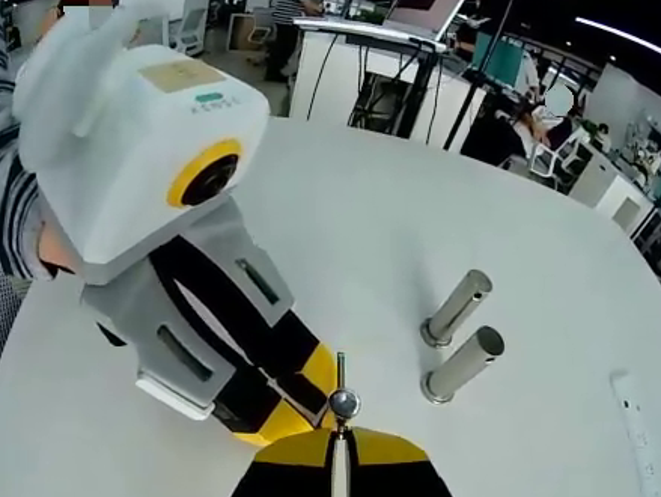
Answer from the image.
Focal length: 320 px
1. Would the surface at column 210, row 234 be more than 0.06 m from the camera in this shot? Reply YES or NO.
YES
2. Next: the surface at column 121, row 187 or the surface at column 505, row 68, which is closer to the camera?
the surface at column 121, row 187
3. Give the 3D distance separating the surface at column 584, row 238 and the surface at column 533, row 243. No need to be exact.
0.22 m
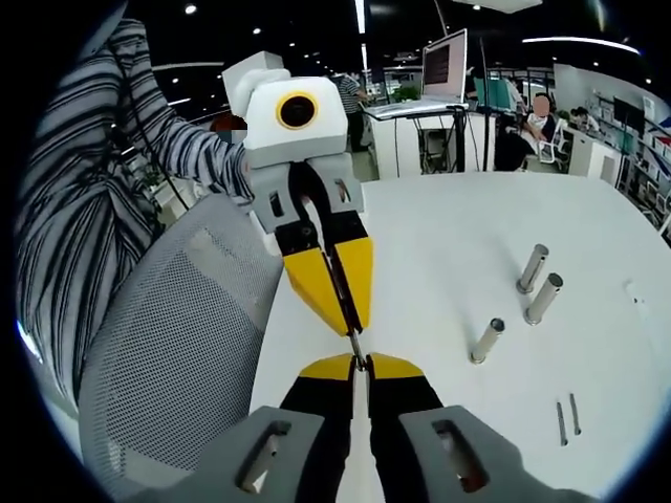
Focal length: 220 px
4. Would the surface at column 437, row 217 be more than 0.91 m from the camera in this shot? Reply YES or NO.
NO
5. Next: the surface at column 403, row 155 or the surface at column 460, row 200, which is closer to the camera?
the surface at column 460, row 200
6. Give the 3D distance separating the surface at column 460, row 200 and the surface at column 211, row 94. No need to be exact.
4.76 m
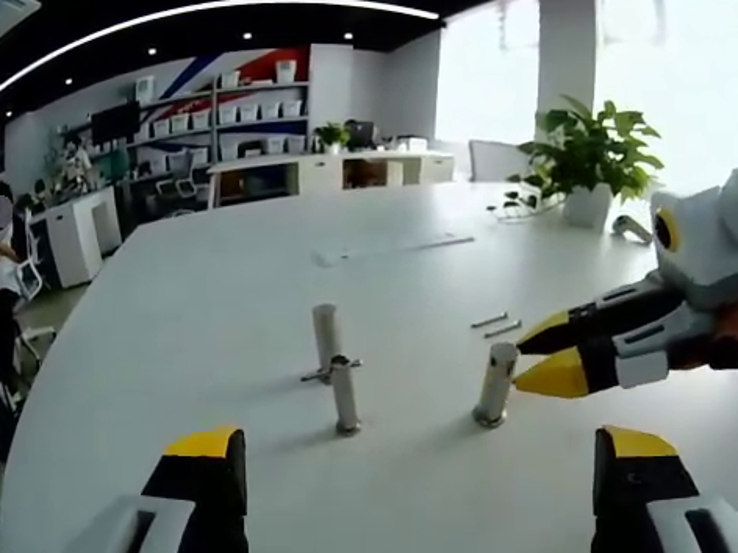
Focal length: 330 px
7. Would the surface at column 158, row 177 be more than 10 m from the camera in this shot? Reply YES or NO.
NO
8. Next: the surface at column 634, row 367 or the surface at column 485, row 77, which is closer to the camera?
the surface at column 634, row 367
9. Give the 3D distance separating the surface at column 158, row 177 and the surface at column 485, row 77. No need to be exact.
4.71 m
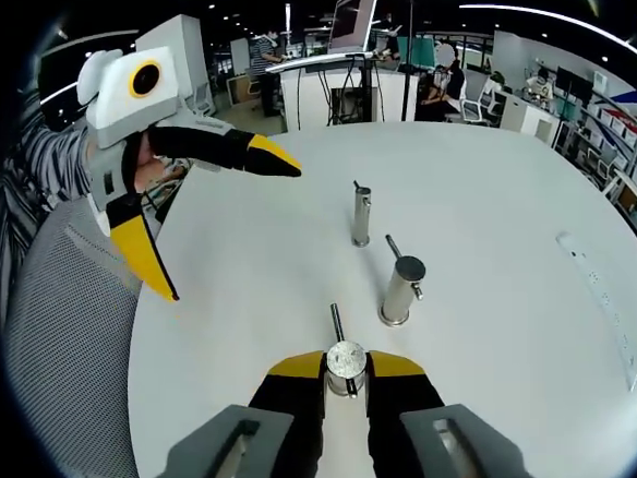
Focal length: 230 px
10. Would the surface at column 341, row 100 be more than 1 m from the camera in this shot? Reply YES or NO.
YES
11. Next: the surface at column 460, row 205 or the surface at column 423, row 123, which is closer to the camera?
the surface at column 460, row 205
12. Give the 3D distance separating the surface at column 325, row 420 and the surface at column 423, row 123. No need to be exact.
0.62 m
